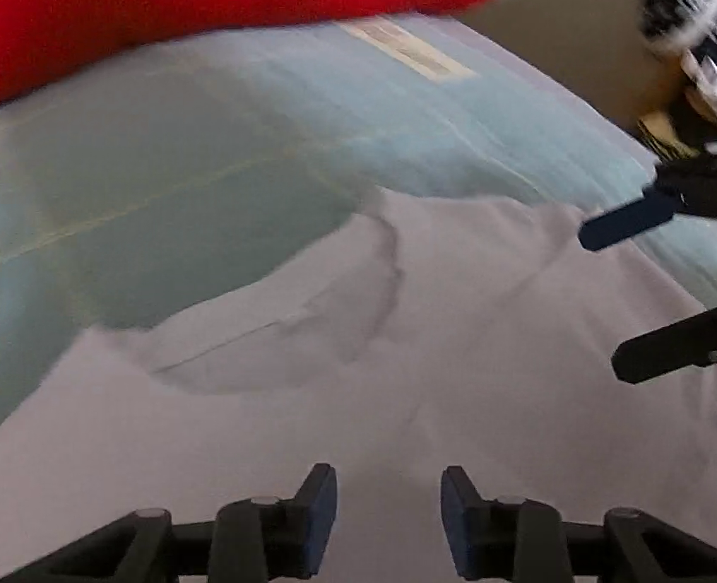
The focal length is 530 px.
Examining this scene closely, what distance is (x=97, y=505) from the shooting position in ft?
0.52

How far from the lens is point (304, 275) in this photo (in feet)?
0.82

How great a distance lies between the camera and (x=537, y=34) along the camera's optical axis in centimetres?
149.5

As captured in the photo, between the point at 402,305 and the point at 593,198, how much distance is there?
23.9 cm

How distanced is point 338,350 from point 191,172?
0.15 m

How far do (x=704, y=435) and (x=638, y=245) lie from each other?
0.17 m

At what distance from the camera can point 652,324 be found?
0.957 ft

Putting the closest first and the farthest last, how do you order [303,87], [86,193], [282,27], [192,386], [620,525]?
1. [620,525]
2. [192,386]
3. [86,193]
4. [303,87]
5. [282,27]

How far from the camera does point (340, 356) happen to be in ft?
0.72

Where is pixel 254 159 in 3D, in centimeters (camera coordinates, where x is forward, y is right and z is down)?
(32.0, -6.5, -8.3)

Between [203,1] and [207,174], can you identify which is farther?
[203,1]

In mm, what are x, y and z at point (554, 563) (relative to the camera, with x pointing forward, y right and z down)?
(72, 31, 43)

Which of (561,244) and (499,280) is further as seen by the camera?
(561,244)

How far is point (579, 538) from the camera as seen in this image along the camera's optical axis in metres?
0.09

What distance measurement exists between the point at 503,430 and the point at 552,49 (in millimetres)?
1609

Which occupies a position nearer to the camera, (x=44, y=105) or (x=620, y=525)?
(x=620, y=525)

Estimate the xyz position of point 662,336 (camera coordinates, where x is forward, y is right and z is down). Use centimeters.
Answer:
(16.6, 10.8, 1.4)

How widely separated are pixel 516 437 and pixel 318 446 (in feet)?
0.28

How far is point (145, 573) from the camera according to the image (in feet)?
0.23

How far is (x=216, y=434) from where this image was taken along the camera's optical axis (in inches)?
7.33

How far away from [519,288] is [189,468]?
0.628ft

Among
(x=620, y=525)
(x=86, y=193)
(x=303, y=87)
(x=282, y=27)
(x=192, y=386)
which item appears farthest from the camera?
(x=282, y=27)

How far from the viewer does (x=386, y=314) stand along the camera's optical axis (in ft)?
0.79
